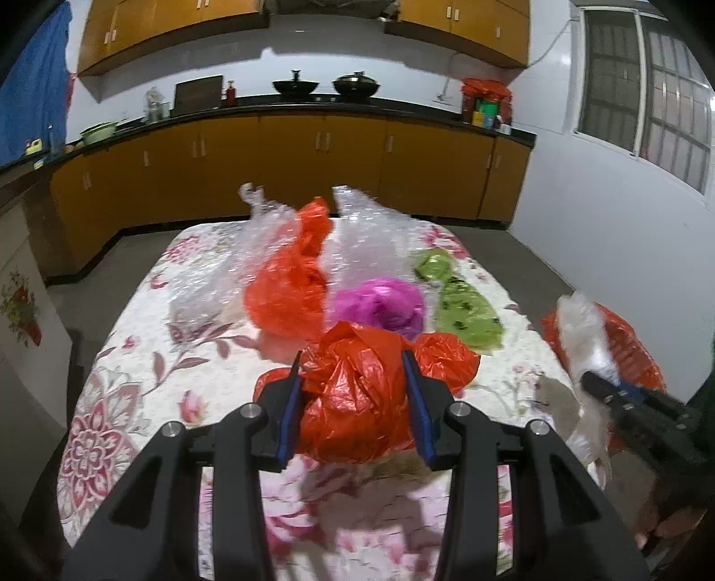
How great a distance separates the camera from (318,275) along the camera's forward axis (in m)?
0.30

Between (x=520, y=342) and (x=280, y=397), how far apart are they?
0.31m

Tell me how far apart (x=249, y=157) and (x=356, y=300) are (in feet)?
5.06

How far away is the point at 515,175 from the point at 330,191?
1.40 metres

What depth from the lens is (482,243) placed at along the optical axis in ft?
5.69

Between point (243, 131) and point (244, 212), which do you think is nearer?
point (243, 131)

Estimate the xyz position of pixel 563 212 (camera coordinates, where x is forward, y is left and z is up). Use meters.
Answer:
(1.397, -1.392, 0.534)

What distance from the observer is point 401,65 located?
157.1 centimetres

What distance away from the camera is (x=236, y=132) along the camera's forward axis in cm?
127.8

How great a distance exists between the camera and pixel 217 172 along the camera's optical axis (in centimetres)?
138.9

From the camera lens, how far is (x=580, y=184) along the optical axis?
120.7cm

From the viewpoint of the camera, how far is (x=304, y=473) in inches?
6.50

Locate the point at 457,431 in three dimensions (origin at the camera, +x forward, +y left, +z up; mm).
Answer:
(65, -28, -39)

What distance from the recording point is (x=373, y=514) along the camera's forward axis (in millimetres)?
143

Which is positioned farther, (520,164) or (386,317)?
(520,164)

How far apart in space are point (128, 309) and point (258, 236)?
0.21m

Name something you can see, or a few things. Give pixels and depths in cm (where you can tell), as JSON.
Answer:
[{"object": "window", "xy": [644, 90]}, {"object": "magenta bag", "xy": [380, 304], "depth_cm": 22.8}, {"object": "crumpled red plastic bag", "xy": [353, 398], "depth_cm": 9.1}, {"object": "flowered table", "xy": [134, 367], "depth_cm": 21.0}, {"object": "green bag", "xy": [465, 309], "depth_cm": 31.0}]

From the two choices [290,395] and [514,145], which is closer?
[290,395]
